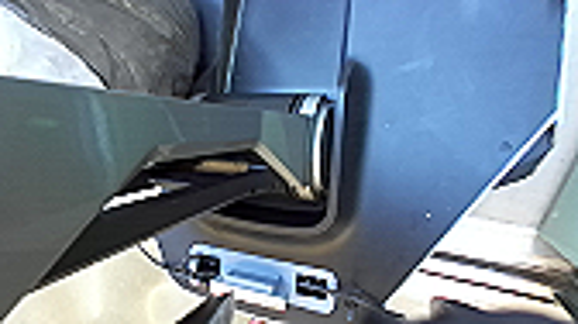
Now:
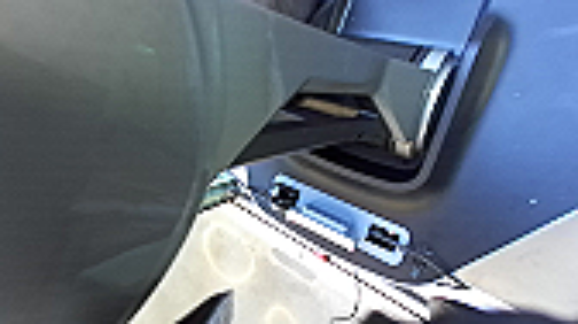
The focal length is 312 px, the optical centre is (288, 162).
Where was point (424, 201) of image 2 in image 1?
[340, 238]
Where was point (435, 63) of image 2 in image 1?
[311, 108]
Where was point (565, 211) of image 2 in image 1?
[457, 217]
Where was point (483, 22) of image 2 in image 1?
[346, 67]
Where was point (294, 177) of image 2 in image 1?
[210, 244]
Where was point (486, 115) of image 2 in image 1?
[370, 146]
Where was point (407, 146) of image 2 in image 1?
[307, 190]
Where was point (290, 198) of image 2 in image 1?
[212, 268]
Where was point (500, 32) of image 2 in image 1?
[362, 74]
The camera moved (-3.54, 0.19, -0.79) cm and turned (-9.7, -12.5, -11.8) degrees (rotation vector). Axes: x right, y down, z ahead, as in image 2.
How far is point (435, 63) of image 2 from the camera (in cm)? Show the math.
In image 1: (311, 108)
Lens distortion: small
Corrected for the turn = (311, 108) rotated by (9.7, 12.5, 11.8) degrees = (402, 62)
Disparity in x = 402 − 435 = -33 px
Pixels from centre = 402 − 288 = 114 px
Depth = (focal length × move right − pixels from centre × move ahead) ÷ disparity = (312 × (-3.54) − 114 × (-0.79)) ÷ (-33) = (-1104.48 − (-90.06)) ÷ (-33) = -1014.42 ÷ (-33) = 30.7 cm
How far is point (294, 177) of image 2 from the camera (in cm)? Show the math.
In image 1: (210, 244)
Lens distortion: small
Corrected for the turn = (210, 244) rotated by (9.7, 12.5, 11.8) degrees = (272, 178)
Disparity in x = 272 − 294 = -22 px
Pixels from centre = 272 − 288 = -16 px
Depth = (focal length × move right − pixels from centre × move ahead) ÷ disparity = (312 × (-3.54) − (-16) × (-0.79)) ÷ (-22) = (-1104.48 − 12.64) ÷ (-22) = -1117.12 ÷ (-22) = 50.8 cm
